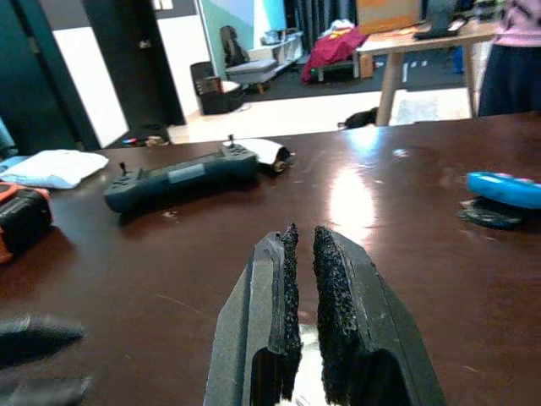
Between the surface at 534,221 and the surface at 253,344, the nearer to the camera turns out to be the surface at 253,344.
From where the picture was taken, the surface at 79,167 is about 60.4 centimetres away.
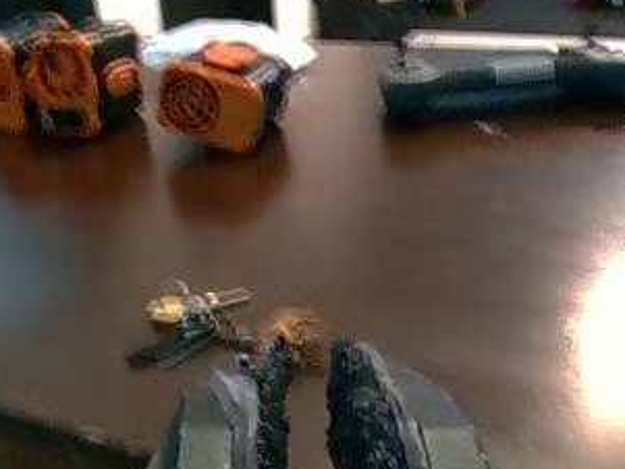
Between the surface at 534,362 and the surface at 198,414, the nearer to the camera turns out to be the surface at 198,414.
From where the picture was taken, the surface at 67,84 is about 67.7 centimetres away.
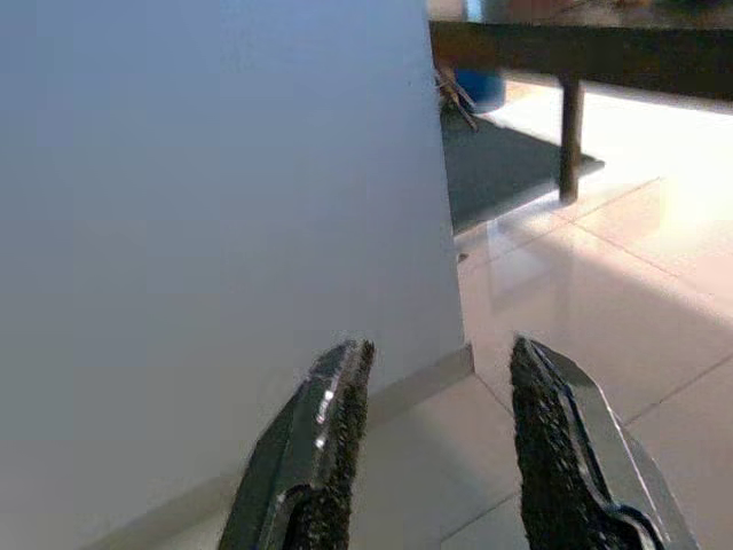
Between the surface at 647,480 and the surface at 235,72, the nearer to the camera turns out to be the surface at 647,480.
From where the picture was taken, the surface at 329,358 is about 10.4 centimetres away.
